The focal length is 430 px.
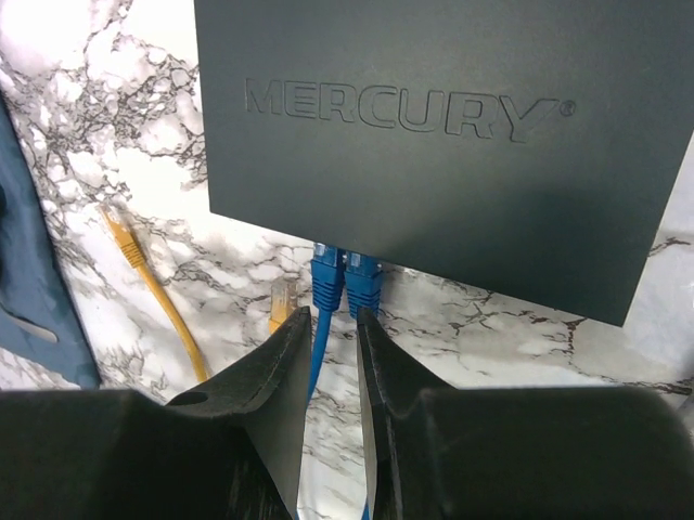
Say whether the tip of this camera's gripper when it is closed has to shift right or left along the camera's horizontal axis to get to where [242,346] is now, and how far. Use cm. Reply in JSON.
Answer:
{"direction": "left", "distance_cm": 5.6}

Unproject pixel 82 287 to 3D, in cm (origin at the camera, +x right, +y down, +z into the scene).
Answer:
(-21.3, 2.0, 33.6)

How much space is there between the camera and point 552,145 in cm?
10.7

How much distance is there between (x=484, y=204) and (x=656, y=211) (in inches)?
1.61

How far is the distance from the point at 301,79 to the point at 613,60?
89 millimetres

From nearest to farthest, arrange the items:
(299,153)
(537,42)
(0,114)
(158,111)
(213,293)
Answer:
(537,42)
(299,153)
(158,111)
(213,293)
(0,114)

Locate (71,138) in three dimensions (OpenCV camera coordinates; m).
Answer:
(-0.182, -0.081, 0.274)

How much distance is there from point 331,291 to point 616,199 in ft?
0.34

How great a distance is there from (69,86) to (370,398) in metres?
0.28

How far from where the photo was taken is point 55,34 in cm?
24.6

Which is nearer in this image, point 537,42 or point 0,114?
point 537,42

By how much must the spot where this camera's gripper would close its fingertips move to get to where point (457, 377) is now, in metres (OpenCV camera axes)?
(0.050, 0.028, 0.027)

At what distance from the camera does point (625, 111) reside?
9.7 cm

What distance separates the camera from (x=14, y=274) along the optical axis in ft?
1.24

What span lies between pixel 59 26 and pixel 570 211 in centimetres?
28.8

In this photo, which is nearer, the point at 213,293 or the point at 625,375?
the point at 625,375

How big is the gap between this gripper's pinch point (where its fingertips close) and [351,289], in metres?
0.02

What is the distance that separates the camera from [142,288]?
0.29m

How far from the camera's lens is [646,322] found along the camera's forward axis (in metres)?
0.13

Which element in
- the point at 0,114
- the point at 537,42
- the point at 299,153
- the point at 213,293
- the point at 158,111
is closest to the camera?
the point at 537,42

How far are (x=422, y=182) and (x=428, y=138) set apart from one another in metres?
0.01

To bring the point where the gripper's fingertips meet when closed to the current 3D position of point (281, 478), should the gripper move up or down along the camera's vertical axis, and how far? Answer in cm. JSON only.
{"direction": "down", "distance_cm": 2.8}

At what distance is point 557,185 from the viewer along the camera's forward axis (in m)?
0.11

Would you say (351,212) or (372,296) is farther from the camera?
(372,296)

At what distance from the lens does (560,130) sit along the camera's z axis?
0.10 m

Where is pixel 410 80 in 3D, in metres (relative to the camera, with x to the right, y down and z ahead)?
(0.017, -0.052, 0.121)

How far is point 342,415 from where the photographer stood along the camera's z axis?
221 mm
